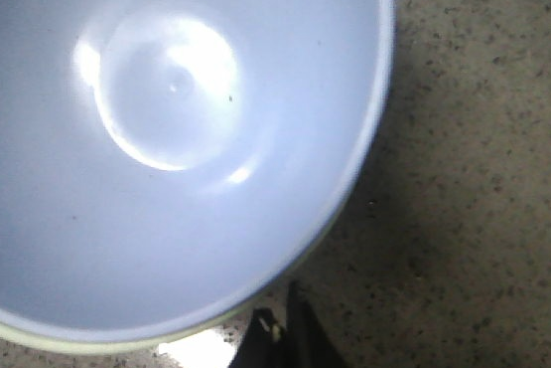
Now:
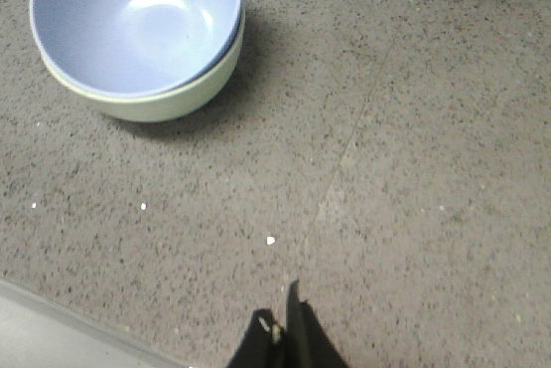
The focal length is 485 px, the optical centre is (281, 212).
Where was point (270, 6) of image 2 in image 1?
[426, 28]
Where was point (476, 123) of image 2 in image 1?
out of view
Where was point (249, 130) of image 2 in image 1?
hidden
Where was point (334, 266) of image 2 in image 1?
out of view
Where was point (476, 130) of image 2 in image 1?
out of view
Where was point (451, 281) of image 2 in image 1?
out of view
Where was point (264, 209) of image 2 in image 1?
out of view
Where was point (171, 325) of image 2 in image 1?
out of view
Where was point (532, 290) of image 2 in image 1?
out of view
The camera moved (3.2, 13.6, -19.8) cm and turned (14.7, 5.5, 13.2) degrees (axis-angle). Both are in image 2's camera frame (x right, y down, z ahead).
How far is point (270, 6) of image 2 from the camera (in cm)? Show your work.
Same point in image 1: (426, 28)
Lens distortion: small
Corrected for the turn = (426, 28) rotated by (-14.7, -5.5, -13.2) degrees = (341, 141)
Parallax in y = 141 - 6 = 135 px
Pixels from centre = 141 - 212 = -71 px
Depth = (focal length · move down - pixels from centre · move ahead) / parallax = (485 · 13.6 - (-71) · (-19.8)) / 135 = (6596 - 1405.8) / 135 = 5190.2 / 135 = 38.4 cm
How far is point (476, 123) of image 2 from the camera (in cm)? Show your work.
Same point in image 1: out of view, so can't triangulate
Estimated depth ≈ 33.2 cm
